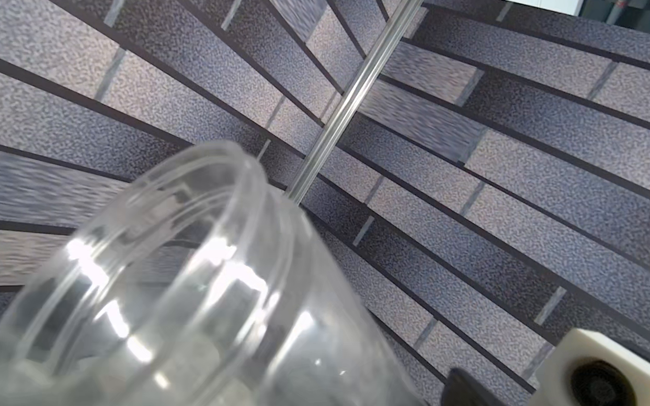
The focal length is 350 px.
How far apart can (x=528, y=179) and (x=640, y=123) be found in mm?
170

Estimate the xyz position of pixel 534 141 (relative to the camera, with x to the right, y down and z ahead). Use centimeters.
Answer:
(37.1, -10.7, 71.2)

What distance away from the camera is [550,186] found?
695mm

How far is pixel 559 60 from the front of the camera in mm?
713

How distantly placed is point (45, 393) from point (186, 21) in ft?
1.59

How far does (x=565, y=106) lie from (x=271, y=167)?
0.55 m

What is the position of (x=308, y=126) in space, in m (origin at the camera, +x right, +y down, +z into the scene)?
(-0.043, -0.167, 0.815)

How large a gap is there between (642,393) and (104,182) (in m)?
0.54

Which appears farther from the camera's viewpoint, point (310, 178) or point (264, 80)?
point (310, 178)

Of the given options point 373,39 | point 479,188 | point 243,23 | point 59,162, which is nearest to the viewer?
point 59,162

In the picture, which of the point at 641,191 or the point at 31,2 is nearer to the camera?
the point at 31,2

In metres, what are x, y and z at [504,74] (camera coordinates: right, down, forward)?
(0.341, -0.237, 0.745)

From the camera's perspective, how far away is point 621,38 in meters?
0.68

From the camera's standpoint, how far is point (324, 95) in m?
0.80

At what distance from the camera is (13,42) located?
0.30 metres

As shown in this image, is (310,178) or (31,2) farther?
(310,178)

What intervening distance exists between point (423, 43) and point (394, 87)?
0.351 ft

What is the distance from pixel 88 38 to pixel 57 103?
8.0cm

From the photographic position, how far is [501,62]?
0.75 m

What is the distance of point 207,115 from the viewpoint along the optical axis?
55.9cm

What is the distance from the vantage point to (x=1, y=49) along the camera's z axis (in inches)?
11.65

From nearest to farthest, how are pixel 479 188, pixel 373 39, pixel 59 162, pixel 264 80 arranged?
1. pixel 59 162
2. pixel 264 80
3. pixel 479 188
4. pixel 373 39

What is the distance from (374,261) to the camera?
0.79 metres
